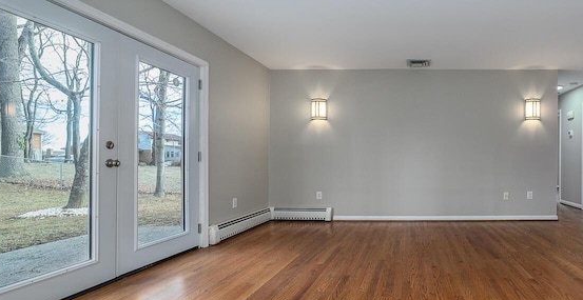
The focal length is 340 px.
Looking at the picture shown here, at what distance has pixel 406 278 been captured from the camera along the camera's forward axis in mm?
2568

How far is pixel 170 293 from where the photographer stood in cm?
233

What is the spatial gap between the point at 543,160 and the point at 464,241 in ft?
8.03

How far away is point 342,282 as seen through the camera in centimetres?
249

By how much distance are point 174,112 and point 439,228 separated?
143 inches

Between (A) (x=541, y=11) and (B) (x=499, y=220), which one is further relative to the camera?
(B) (x=499, y=220)

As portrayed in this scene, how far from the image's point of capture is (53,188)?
7.14 ft

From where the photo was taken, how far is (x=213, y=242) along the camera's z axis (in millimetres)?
3708

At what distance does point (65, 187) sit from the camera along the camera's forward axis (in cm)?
226

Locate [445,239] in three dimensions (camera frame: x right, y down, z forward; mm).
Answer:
(1800, 1047, 3892)

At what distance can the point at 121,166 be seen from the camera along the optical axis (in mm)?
2629

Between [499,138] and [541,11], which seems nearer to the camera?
[541,11]

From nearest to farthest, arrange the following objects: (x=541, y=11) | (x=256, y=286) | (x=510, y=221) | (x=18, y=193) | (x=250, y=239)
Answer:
(x=18, y=193) < (x=256, y=286) < (x=541, y=11) < (x=250, y=239) < (x=510, y=221)

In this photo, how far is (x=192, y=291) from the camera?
2.37m

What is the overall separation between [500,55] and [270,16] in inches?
124

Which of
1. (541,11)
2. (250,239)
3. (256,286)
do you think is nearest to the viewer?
(256,286)

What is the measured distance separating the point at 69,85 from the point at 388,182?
429cm

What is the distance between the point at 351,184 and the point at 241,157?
1.83 meters

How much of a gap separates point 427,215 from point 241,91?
11.0 feet

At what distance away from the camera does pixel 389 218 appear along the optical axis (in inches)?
205

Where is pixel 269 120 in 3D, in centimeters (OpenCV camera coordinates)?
(-35, -47, 542)

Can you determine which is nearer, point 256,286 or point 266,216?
point 256,286

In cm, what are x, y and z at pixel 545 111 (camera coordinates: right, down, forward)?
(388, -60, 507)
